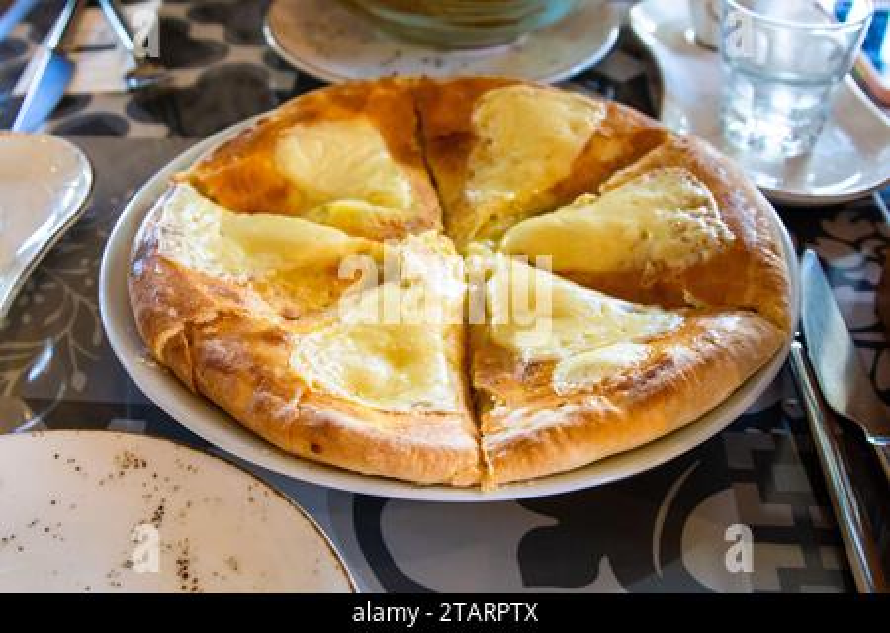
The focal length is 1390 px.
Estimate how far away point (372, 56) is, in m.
0.861
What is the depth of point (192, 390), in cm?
60.6
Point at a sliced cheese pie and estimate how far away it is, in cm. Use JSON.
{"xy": [461, 279], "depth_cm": 67.0}
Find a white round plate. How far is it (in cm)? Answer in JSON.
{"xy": [331, 475], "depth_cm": 56.6}
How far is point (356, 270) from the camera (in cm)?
66.6
